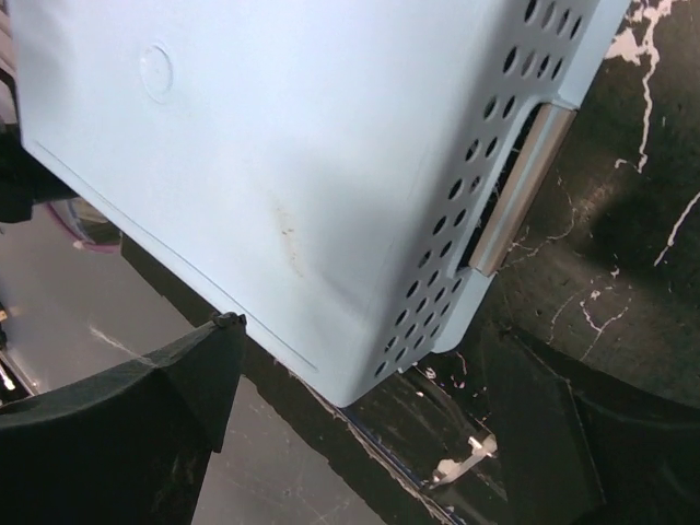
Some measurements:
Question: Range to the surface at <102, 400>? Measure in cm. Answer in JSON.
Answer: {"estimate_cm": 8.0}

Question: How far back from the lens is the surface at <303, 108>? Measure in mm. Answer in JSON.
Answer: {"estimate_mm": 163}

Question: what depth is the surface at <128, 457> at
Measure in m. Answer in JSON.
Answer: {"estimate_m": 0.084}

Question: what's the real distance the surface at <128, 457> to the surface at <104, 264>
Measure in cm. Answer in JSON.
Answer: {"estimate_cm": 44.4}

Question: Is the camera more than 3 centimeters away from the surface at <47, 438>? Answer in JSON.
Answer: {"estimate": true}

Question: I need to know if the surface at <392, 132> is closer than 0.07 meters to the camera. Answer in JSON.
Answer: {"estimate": false}

